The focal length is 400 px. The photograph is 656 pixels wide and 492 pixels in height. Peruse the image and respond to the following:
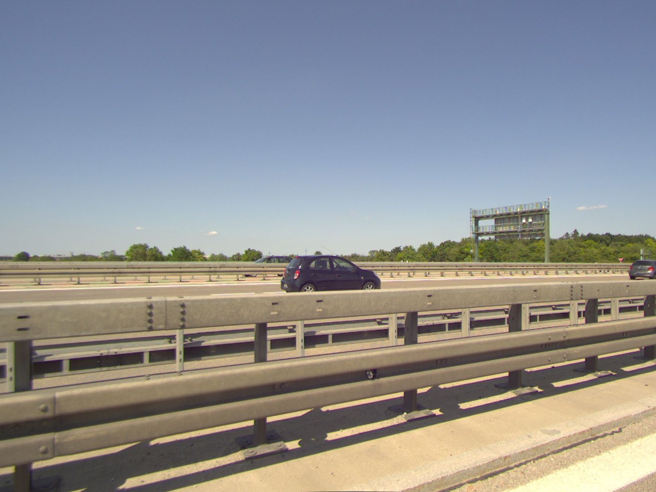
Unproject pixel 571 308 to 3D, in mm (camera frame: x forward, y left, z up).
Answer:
(7069, -4459, -1089)

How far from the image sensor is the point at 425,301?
11.2 ft

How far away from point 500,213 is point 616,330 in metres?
69.0

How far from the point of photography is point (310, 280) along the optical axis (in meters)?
14.2

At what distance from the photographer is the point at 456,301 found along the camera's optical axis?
3.46 meters

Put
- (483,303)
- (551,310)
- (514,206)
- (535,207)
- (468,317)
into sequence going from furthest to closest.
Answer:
(514,206)
(535,207)
(551,310)
(468,317)
(483,303)

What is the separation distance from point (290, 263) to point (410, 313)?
465 inches

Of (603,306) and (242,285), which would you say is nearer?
(603,306)

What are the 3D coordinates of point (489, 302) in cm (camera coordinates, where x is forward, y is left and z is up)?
(359, -148, -50)

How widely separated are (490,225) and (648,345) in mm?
68886

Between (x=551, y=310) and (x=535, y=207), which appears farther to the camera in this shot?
(x=535, y=207)

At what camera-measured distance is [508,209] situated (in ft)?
215

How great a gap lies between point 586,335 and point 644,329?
51.9 inches

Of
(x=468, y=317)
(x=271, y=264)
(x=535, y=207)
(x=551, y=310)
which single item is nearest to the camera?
(x=468, y=317)

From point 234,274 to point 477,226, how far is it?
67.7m

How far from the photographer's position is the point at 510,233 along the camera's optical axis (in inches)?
2639

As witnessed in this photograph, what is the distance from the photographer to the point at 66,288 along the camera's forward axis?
15.9 metres

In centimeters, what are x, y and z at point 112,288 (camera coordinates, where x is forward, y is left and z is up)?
(1592, 812, -156)

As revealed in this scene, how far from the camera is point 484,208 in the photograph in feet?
232

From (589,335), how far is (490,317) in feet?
8.21

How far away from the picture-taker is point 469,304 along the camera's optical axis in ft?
11.5

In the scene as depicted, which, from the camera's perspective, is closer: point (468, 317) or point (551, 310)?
point (468, 317)

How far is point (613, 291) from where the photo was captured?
4482 mm
